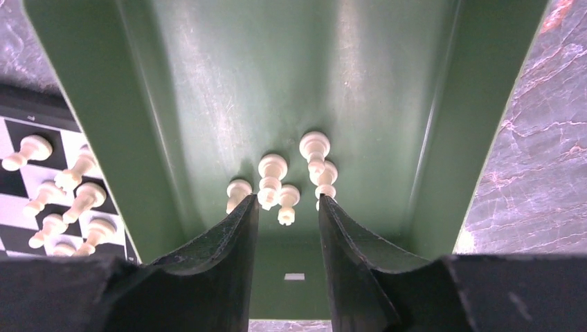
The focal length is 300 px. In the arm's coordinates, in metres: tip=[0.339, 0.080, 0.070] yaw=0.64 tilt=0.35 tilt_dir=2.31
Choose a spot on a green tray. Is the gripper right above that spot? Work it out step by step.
Green tray: pixel (201, 81)
Where the gripper would land: (291, 149)
Error right in the image ≈ -0.053 m
Error up in the image ≈ 0.046 m
Image right, in the arm's axes = (cos(yaw), sin(yaw)) = (cos(0.64), sin(0.64)) = (0.802, 0.597)
Image up, in the arm's axes = (-sin(yaw), cos(yaw)) = (-0.597, 0.802)
Move = error right * image right + error up * image up = -0.053 * (0.802, 0.597) + 0.046 * (-0.597, 0.802) = (-0.070, 0.005) m
Target = tip + move = (0.339, 0.080) + (-0.070, 0.005) = (0.269, 0.085) m
Distance to move = sqrt((-0.070)^2 + 0.005^2) = 0.070 m
Lined up (within 0.02 m)? 0.070 >= 0.02, so no
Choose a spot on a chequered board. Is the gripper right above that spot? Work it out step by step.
Chequered board: pixel (21, 181)
Where the gripper would land: (291, 149)
Error right in the image ≈ -0.183 m
Error up in the image ≈ -0.018 m
Image right, in the arm's axes = (cos(yaw), sin(yaw)) = (cos(0.64), sin(0.64)) = (0.802, 0.597)
Image up, in the arm's axes = (-sin(yaw), cos(yaw)) = (-0.597, 0.802)
Move = error right * image right + error up * image up = -0.183 * (0.802, 0.597) + (-0.018) * (-0.597, 0.802) = (-0.136, -0.124) m
Target = tip + move = (0.339, 0.080) + (-0.136, -0.124) = (0.203, -0.044) m
Distance to move = sqrt((-0.136)^2 + (-0.124)^2) = 0.184 m
Lined up (within 0.02 m)? 0.184 >= 0.02, so no
